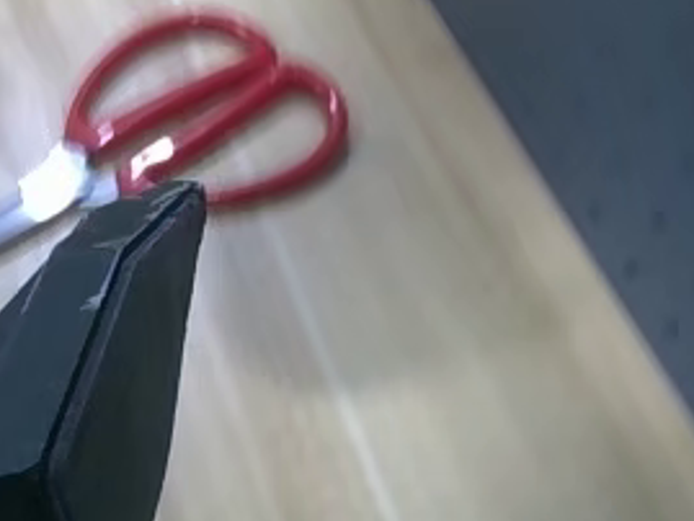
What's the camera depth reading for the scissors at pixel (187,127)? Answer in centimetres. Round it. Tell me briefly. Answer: I'd estimate 35 centimetres.
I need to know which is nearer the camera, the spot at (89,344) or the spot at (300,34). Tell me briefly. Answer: It's the spot at (89,344).
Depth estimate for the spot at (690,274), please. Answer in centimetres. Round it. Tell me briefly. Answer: About 29 centimetres.
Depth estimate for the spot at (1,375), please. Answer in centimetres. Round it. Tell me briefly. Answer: Depth: 9 centimetres.
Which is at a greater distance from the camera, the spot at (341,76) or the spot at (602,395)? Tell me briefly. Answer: The spot at (341,76) is deeper.
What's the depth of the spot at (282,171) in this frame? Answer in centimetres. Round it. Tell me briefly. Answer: I'd estimate 34 centimetres.
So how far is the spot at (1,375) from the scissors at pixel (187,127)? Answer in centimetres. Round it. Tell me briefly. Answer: I get 26 centimetres.
